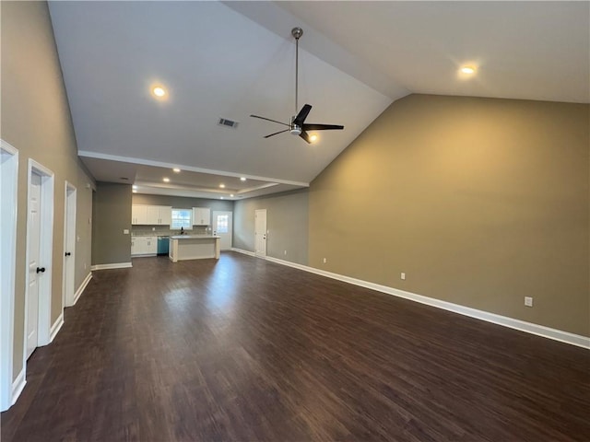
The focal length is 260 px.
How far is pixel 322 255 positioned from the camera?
7.16 meters

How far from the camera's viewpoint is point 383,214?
214 inches

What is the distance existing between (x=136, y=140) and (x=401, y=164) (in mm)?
5040

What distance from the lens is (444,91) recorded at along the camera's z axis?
4.18 metres

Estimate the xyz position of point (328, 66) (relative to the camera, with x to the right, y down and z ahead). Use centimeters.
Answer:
(53, -243, 403)

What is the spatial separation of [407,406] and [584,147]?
3735 mm

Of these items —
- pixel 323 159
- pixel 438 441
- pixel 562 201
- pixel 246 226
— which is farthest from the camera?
pixel 246 226

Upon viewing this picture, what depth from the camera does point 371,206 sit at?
5.68m

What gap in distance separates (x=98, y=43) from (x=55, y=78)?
2.14ft

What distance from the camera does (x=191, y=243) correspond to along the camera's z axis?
938 cm

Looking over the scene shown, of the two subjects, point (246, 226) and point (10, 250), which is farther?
point (246, 226)

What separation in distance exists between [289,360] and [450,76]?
417cm

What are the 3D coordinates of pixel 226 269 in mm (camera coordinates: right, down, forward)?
(-2065, 1456, 7691)

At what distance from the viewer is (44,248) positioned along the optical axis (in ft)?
9.43

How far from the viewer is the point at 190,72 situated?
12.0 ft

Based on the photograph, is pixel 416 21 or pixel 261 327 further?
pixel 261 327

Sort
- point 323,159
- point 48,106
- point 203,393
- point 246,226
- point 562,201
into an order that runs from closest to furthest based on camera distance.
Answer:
point 203,393 < point 48,106 < point 562,201 < point 323,159 < point 246,226

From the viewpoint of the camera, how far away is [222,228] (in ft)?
40.7

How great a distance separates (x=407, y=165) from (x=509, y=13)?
3.04 metres

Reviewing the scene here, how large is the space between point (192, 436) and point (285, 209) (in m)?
7.39

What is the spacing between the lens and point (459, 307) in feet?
13.8

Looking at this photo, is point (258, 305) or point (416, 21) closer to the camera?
point (416, 21)

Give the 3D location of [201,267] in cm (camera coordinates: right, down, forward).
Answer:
(-289, 144, 790)
